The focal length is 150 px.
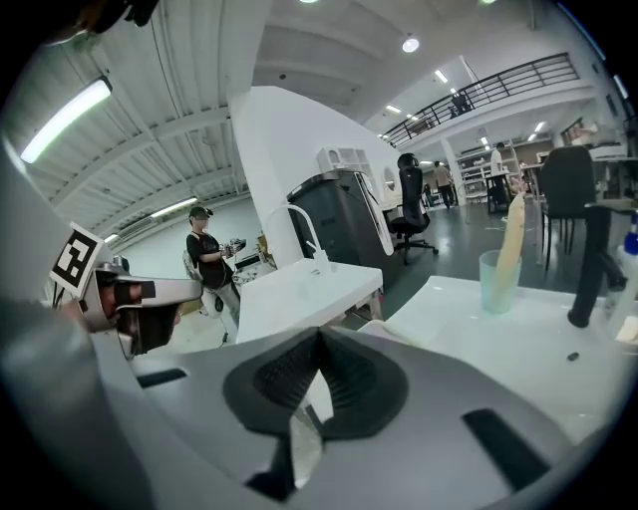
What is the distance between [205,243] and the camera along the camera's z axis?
131.4 cm

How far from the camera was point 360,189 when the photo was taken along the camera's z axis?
1046 millimetres

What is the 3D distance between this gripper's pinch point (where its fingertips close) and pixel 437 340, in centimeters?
23.5

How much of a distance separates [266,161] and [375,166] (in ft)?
7.957

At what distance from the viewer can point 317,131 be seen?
2198 millimetres

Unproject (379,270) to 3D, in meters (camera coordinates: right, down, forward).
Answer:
(0.195, 0.063, 0.460)

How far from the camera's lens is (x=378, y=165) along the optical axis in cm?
276.4

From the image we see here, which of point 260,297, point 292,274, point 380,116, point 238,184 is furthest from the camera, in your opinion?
point 380,116

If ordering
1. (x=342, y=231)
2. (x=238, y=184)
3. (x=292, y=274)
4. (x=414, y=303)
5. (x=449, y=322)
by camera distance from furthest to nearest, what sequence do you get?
(x=238, y=184) > (x=342, y=231) > (x=292, y=274) > (x=414, y=303) > (x=449, y=322)

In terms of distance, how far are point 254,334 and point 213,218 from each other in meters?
3.886

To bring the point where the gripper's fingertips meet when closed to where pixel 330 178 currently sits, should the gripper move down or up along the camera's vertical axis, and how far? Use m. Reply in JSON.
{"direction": "up", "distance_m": 0.522}

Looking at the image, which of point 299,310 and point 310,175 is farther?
point 310,175

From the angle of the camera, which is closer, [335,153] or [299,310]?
[299,310]

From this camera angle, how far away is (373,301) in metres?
0.491

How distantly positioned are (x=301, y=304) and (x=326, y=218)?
701 mm

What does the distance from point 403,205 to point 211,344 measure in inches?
115.59

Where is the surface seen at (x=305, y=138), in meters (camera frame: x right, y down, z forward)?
(-0.213, -1.822, 2.106)

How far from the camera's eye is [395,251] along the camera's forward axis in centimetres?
178.2

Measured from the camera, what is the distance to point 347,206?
960 millimetres

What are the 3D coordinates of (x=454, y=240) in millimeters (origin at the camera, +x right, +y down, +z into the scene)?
(1722, -130, 1525)

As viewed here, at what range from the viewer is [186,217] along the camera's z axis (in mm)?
3013

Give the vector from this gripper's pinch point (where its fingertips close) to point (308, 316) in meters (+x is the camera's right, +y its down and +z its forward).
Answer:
(-0.018, 0.110, 0.248)

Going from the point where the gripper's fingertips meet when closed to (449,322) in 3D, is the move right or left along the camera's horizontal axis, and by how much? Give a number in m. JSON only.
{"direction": "right", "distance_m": 0.241}

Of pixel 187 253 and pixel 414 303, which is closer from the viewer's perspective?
pixel 414 303

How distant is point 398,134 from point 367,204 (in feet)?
17.444

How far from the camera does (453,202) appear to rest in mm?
3193

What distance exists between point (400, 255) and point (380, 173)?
2001 mm
